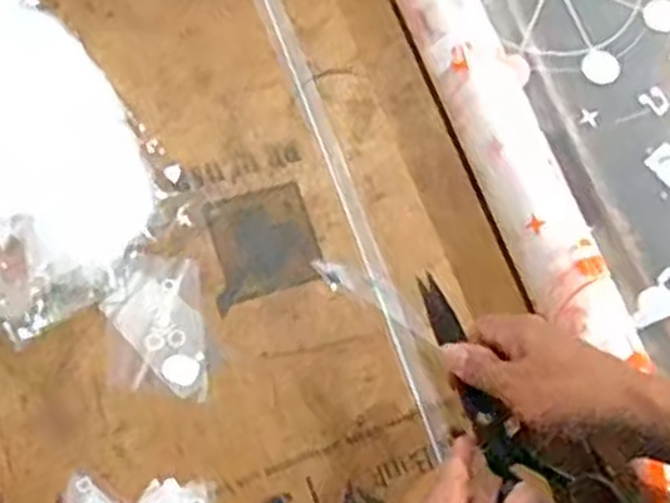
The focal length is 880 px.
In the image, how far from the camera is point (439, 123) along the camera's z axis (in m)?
0.711

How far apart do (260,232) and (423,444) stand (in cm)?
19.6

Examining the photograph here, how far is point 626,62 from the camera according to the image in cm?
70.3

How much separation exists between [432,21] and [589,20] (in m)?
0.131

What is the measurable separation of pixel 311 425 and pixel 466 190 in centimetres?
22.4

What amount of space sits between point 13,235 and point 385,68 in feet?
1.047

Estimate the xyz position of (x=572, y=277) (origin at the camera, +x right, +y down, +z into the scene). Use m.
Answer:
(0.171, 0.019, 0.632)

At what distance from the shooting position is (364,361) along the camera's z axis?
643 mm

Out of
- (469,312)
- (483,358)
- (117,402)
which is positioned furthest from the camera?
(469,312)

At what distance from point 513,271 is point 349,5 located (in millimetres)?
262

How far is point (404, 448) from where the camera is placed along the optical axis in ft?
2.048

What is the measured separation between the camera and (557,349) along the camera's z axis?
515mm

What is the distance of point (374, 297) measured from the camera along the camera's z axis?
25.95 inches

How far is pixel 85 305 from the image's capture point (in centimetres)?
60.0

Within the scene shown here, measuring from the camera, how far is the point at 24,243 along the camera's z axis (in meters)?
0.601

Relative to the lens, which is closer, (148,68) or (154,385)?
(154,385)

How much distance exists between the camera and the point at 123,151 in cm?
65.1

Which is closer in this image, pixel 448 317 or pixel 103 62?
pixel 448 317

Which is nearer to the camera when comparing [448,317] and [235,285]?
[448,317]

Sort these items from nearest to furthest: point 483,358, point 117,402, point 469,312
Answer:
point 483,358, point 117,402, point 469,312

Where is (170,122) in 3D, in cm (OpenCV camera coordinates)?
(-12.6, -9.9, 68.1)

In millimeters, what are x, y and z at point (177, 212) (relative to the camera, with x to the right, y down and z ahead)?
(-115, -28, 647)

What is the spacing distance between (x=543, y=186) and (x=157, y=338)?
306mm
